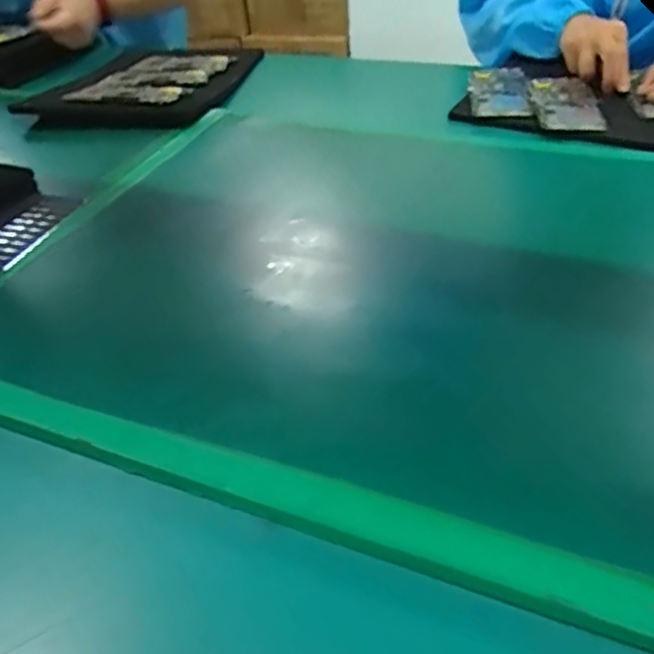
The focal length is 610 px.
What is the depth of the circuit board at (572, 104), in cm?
73.5
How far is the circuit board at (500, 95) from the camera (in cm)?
78.1
